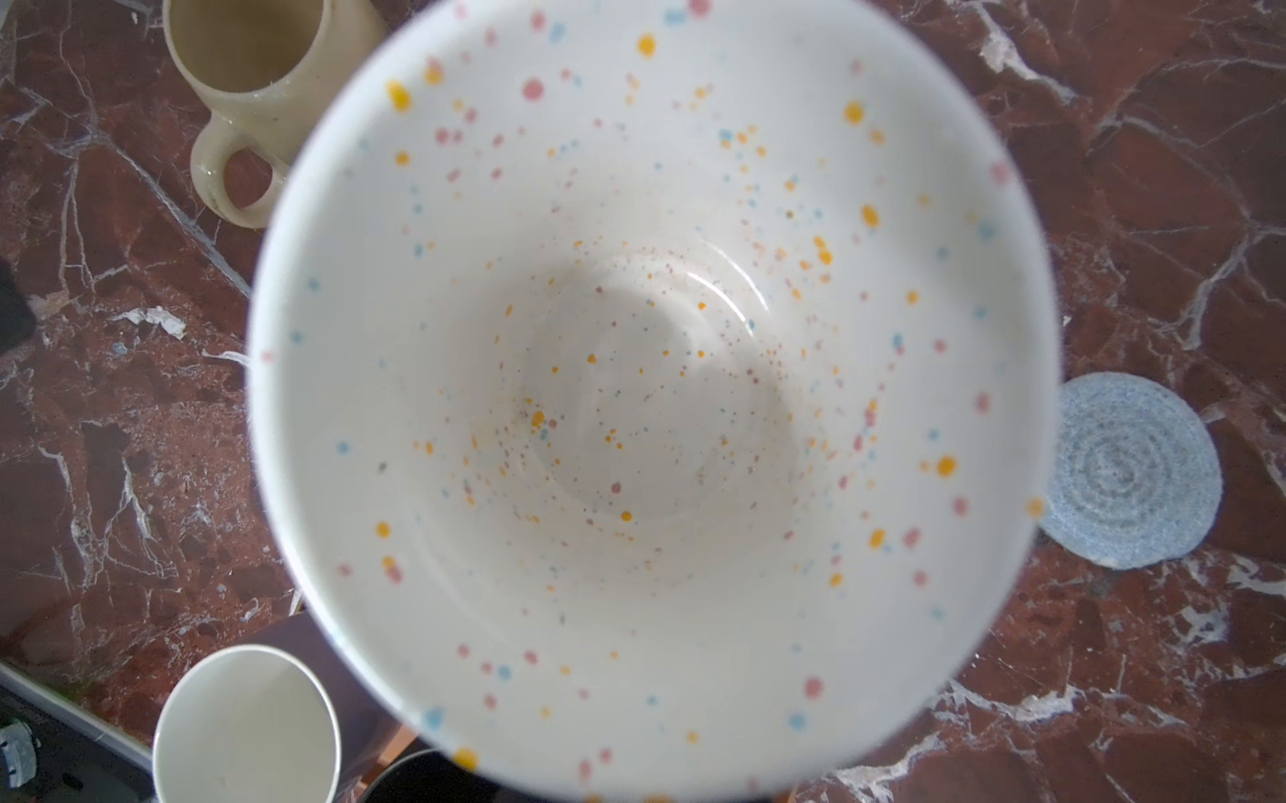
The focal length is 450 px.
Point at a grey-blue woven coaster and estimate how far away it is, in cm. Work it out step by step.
Location: (1134, 472)
Edge pixels: (1121, 570), (1152, 381)
Apparent span = sqrt((1152 - 1121)^2 + (570 - 381)^2) = 192 px
Actual span: about 10.4 cm
Depth = focal length * actual span / apparent span = 450 * 10.4 / 192 = 24.4 cm
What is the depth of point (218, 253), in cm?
31.4
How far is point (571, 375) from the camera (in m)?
0.125
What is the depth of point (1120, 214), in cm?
27.8
